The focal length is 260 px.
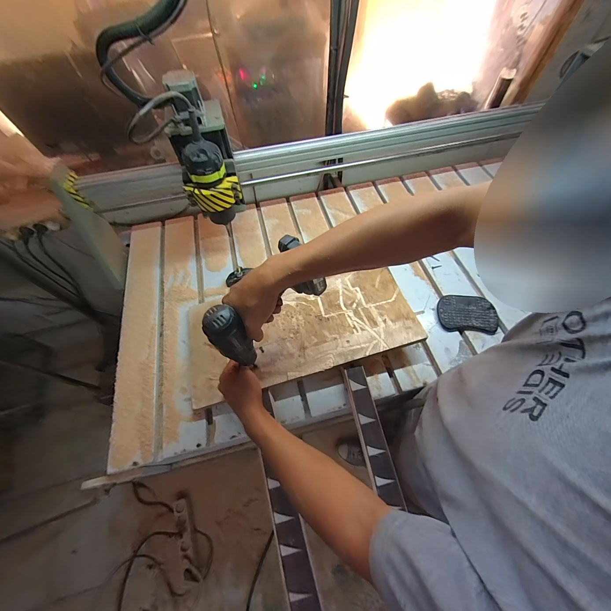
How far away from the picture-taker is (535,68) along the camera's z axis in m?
0.921

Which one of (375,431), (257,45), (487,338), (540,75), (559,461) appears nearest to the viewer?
(559,461)

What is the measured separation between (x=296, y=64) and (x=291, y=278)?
3.112 feet

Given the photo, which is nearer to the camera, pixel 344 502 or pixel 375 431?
pixel 344 502

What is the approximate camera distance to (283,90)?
94.8cm

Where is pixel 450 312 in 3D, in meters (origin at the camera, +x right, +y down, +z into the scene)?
(0.361, 0.018, 0.646)

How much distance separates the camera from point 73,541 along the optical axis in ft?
3.483

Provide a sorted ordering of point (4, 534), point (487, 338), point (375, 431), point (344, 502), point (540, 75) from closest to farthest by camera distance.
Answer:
1. point (344, 502)
2. point (375, 431)
3. point (487, 338)
4. point (540, 75)
5. point (4, 534)

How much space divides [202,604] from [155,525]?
0.323 metres

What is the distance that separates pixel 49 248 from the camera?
950 mm

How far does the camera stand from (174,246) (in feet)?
2.597

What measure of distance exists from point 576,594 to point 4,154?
1.863 m

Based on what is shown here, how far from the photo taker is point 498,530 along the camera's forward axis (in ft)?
0.655

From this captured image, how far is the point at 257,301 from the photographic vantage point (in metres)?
0.362

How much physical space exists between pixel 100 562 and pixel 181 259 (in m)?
1.282

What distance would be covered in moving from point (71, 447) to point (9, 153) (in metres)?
1.340

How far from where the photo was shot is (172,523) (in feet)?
3.453

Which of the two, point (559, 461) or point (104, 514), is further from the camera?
point (104, 514)

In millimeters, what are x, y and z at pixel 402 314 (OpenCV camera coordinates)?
(219, 21, 591)

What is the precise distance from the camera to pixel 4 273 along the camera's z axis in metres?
0.988

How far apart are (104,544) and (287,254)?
1505 millimetres

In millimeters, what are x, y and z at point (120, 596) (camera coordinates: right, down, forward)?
(-695, 1094, 981)
